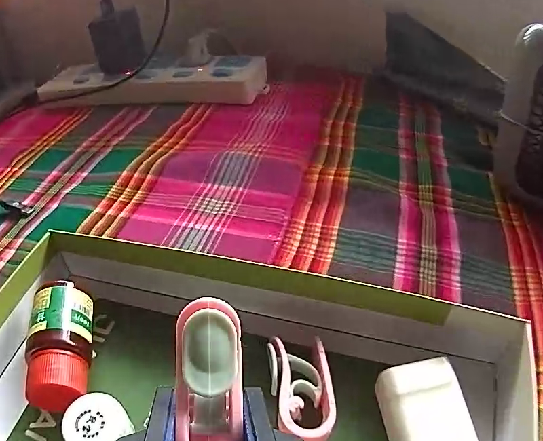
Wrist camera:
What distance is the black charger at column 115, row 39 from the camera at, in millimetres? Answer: 391
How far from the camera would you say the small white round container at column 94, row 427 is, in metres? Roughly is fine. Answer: 0.13
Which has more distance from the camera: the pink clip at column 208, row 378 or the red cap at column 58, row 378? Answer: red cap
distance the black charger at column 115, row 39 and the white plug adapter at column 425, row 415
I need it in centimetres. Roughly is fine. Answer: 43
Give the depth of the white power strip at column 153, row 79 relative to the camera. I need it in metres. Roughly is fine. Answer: 0.40
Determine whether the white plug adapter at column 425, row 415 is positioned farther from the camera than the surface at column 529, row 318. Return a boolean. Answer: false
